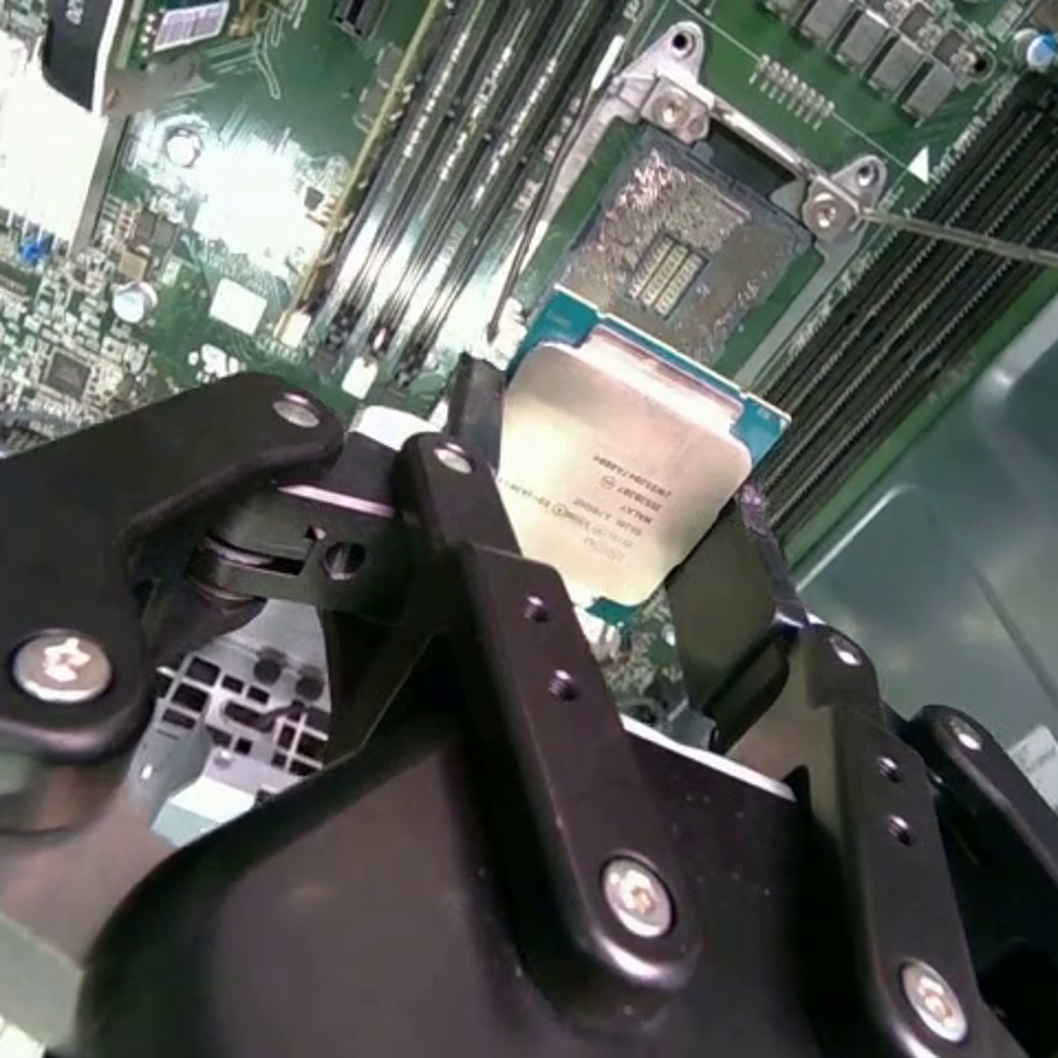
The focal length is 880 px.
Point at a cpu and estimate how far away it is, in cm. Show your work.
Location: (624, 474)
Edges: (501, 404), (711, 526)
Apparent size = sqrt((711 - 501)^2 + (526 - 404)^2) = 243 px
Real size ≈ 4.2 cm
Depth = focal length * real size / apparent size = 880 * 4.2 / 243 = 15.2 cm
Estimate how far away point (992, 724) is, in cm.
18.8
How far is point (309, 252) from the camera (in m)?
0.23
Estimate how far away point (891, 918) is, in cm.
7.4
